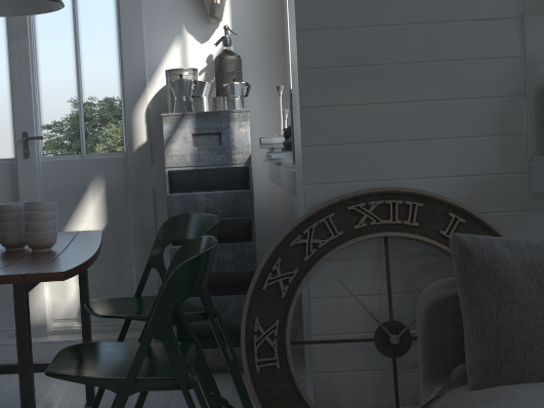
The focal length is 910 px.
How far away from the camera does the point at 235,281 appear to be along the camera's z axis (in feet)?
17.8

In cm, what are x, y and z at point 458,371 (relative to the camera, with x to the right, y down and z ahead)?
(61, 55, 306)

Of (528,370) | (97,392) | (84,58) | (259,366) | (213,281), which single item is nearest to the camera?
(528,370)

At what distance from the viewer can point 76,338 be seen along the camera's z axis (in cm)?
574

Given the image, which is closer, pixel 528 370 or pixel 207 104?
pixel 528 370

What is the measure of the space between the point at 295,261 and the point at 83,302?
1.62 m

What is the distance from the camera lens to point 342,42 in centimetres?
352

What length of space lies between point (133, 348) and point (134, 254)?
7.89 feet

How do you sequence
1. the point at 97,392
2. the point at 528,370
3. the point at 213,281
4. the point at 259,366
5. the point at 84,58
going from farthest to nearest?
1. the point at 84,58
2. the point at 213,281
3. the point at 97,392
4. the point at 259,366
5. the point at 528,370

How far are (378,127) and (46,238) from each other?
1.45m

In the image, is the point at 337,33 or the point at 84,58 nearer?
the point at 337,33

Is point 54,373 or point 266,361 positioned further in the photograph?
point 266,361

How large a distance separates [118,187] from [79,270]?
8.58 ft

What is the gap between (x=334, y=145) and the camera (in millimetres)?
3549

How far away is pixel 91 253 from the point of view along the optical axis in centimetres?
366

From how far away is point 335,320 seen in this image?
3.59 m

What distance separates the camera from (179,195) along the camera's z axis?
513cm

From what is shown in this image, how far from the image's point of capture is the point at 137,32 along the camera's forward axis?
5.75 meters

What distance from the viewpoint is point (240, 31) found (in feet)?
19.1

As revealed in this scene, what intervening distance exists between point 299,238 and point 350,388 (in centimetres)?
64

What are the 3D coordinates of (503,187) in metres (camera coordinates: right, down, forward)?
(0.89, -0.07, 3.60)

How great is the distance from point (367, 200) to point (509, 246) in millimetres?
615

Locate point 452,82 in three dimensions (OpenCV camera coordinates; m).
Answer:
(0.69, -0.47, 3.56)
